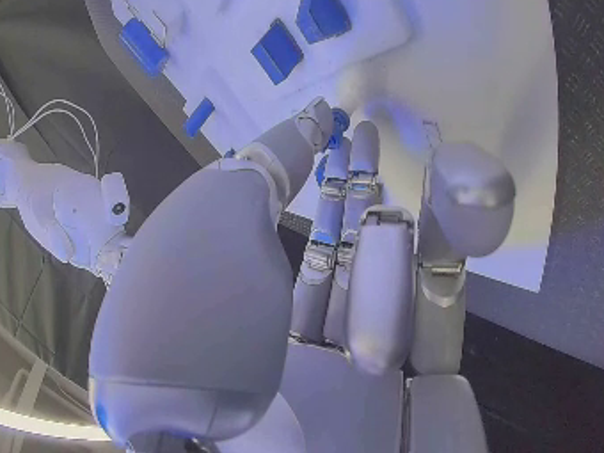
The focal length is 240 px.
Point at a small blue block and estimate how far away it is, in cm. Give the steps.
Pixel: (276, 50)
Edge pixels: (265, 34), (291, 70)
Size in pixels = √((291 − 265)² + (70 − 34)²) = 44 px
Actual size ≈ 2.0 cm
Distance from the camera = focal length × actual size ÷ size in pixels = 240 × 2.0 ÷ 44 = 10.9 cm
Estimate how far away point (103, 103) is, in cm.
97.0
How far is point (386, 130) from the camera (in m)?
0.13
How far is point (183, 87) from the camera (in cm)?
30.1
